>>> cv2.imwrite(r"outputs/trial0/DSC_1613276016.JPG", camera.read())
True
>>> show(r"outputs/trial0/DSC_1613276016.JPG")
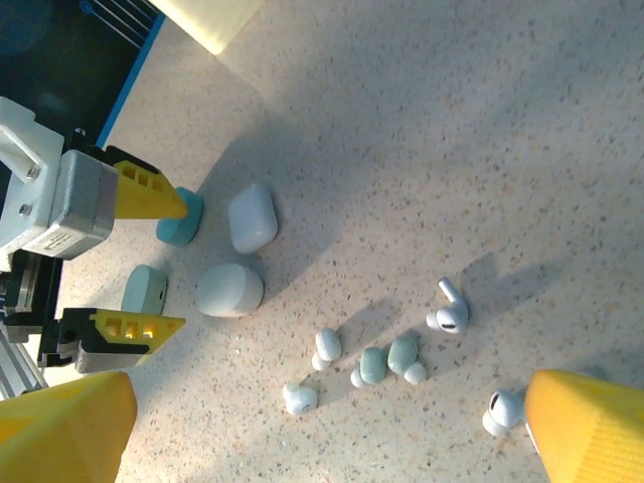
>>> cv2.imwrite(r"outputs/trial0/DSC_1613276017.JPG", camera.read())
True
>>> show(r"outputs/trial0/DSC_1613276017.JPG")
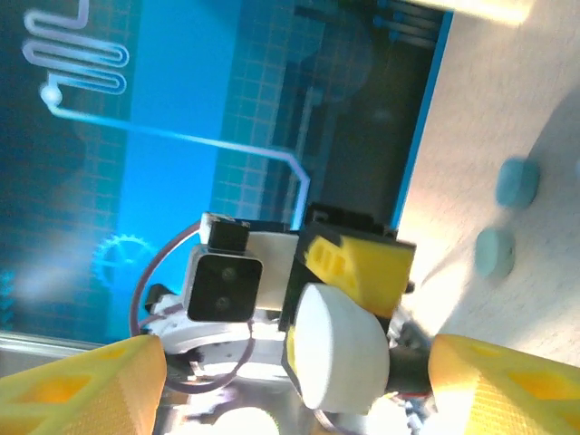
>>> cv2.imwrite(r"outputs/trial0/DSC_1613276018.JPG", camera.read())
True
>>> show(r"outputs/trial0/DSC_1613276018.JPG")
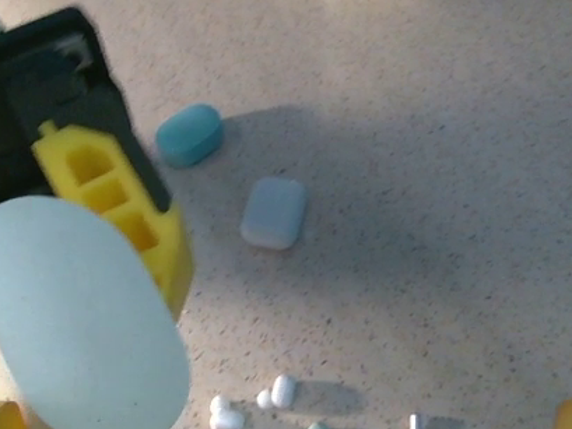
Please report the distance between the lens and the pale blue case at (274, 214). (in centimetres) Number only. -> 41.2
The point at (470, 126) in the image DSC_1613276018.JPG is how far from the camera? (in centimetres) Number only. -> 46.8
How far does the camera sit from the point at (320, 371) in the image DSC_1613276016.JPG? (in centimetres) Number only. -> 26.4
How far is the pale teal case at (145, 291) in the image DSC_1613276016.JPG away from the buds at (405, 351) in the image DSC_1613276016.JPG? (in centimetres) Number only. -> 26.4
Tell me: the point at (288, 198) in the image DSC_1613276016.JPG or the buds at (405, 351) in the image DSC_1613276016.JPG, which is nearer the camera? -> buds at (405, 351) in the image DSC_1613276016.JPG
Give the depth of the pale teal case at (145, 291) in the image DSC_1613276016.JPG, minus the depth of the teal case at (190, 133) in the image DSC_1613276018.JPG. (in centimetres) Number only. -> -7.6
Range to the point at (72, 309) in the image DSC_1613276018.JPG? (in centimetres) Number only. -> 10.9
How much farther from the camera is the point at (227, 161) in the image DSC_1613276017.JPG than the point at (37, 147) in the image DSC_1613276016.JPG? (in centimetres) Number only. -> 58.7
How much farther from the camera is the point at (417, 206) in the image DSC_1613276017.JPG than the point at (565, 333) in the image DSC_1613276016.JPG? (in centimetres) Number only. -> 48.5
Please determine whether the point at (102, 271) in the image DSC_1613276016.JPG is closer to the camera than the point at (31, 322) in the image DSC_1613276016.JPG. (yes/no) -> No
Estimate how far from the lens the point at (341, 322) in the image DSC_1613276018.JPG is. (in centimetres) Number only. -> 38.4
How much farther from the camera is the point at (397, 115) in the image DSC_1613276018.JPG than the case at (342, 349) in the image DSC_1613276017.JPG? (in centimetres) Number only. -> 35.9
